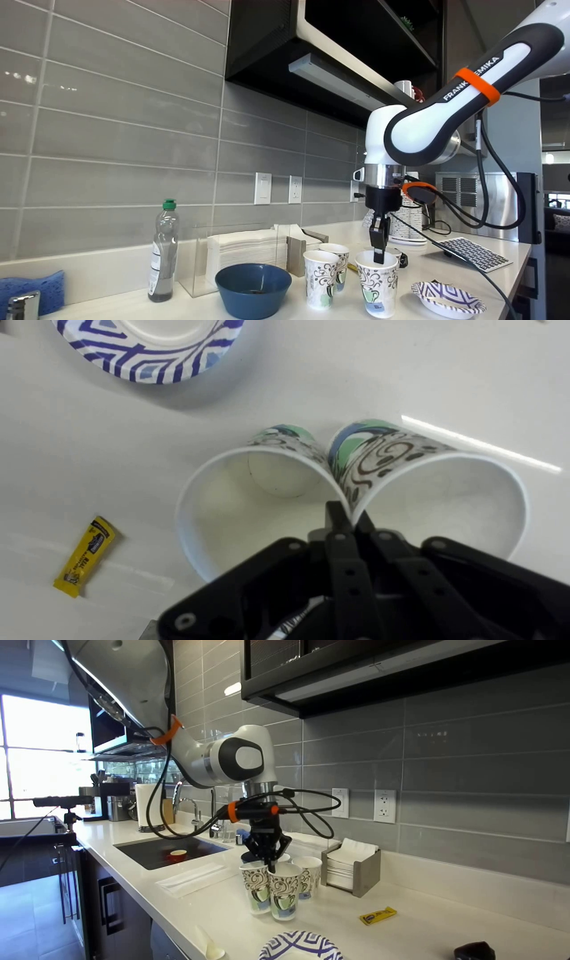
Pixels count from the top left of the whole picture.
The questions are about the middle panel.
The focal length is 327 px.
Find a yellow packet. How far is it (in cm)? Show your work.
Pixel: (84, 557)
Edges: (74, 549), (97, 564)
Size in the image = √((97 − 74)² + (564 − 549)²) = 27 px
Physical size ≈ 2.7 cm
Depth = focal length × physical size / size in the image = 327 × 2.7 / 27 = 32.7 cm
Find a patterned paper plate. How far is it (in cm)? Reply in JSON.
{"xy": [179, 362], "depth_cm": 22.8}
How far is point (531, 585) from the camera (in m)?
0.098
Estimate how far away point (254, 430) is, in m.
0.274
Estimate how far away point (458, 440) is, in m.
0.263
